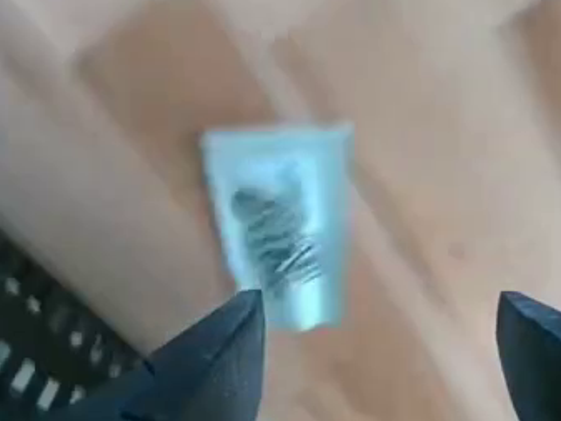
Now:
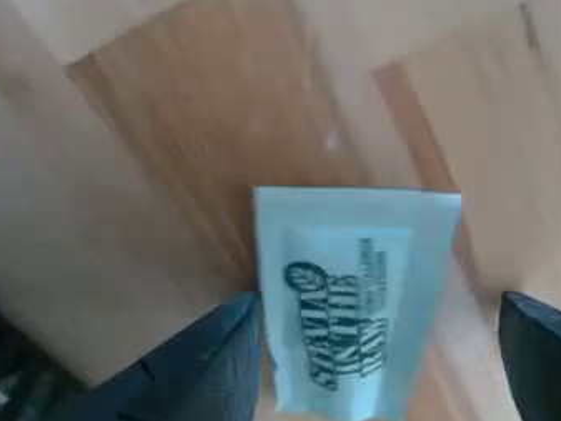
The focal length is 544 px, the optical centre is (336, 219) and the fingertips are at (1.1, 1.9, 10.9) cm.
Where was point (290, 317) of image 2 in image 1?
[242, 238]
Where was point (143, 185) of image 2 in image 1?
[122, 143]
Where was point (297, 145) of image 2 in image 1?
[225, 99]
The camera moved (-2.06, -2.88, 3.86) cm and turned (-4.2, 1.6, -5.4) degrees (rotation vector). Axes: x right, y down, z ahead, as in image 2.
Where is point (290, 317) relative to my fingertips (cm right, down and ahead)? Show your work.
Same point in image 1: (242, 238)
Lens distortion: small
Corrected for the turn = (242, 238) rotated by (4.2, -1.6, 5.4) degrees = (227, 188)
Parallax in y = 188 - 317 = -129 px
Pixels from centre = 188 - 219 = -31 px
Depth = (focal length * move down - pixels from centre * move ahead) / parallax = (544 * (-2.88) - (-31) * 3.86) / (-129) = (-1566.72 - (-119.66)) / (-129) = -1447.06 / (-129) = 11.2 cm
Right of the camera = (x - centre x) * depth / focal length = (290 - 336) * 11.2 / 544 = -0.9 cm
Down from the camera = (y - centre y) * depth / focal length = (317 - 219) * 11.2 / 544 = 2.0 cm
From the fingertips = (right, down, depth) - fingertips = (-0.9, 2.0, 11.2) - (1.1, 1.9, 10.9) = (-2.0, 0.1, 0.3) cm
Between the fingers? yes
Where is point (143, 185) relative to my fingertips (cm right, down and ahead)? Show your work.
Same point in image 1: (122, 143)
Lens distortion: small
Corrected for the turn = (122, 143) rotated by (4.2, -1.6, 5.4) degrees = (111, 80)
Parallax in y = 80 - 185 = -105 px
Pixels from centre = 80 - 219 = -139 px
Depth = (focal length * move down - pixels from centre * move ahead) / parallax = (544 * (-2.88) - (-139) * 3.86) / (-105) = (-1566.72 - (-536.54)) / (-105) = -1030.18 / (-105) = 9.8 cm
Right of the camera = (x - centre x) * depth / focal length = (143 - 336) * 9.8 / 544 = -3.5 cm
Down from the camera = (y - centre y) * depth / focal length = (185 - 219) * 9.8 / 544 = -0.6 cm
From the fingertips = (right, down, depth) - fingertips = (-3.5, -0.6, 9.8) - (1.1, 1.9, 10.9) = (-4.6, -2.5, -1.1) cm
Between the fingers? no
